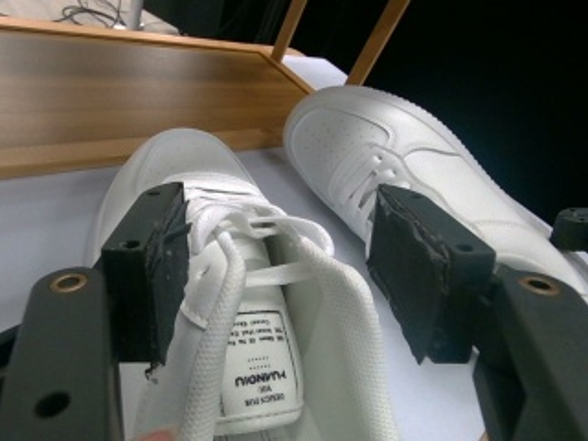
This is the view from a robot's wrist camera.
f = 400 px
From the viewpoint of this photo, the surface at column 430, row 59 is 1237 mm away.
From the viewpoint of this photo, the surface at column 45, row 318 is 60 mm away.
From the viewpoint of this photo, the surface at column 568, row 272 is 273 mm away.
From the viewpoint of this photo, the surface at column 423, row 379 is 268 mm away.
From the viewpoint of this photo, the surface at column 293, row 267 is 170 mm away.
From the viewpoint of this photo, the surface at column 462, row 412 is 262 mm away.
